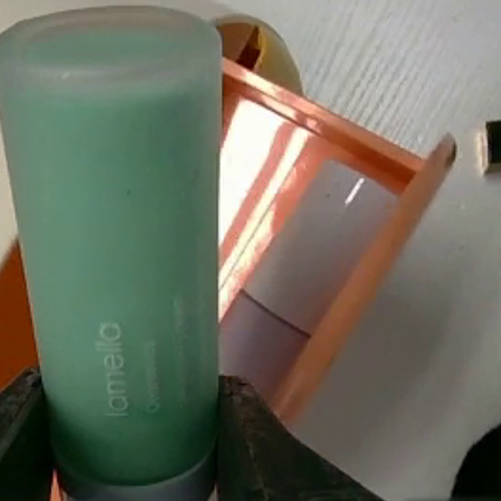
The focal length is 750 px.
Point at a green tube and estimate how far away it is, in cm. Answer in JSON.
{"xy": [109, 92], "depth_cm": 9.4}
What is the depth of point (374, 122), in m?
0.396
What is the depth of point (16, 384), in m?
0.135
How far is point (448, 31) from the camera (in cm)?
38.3
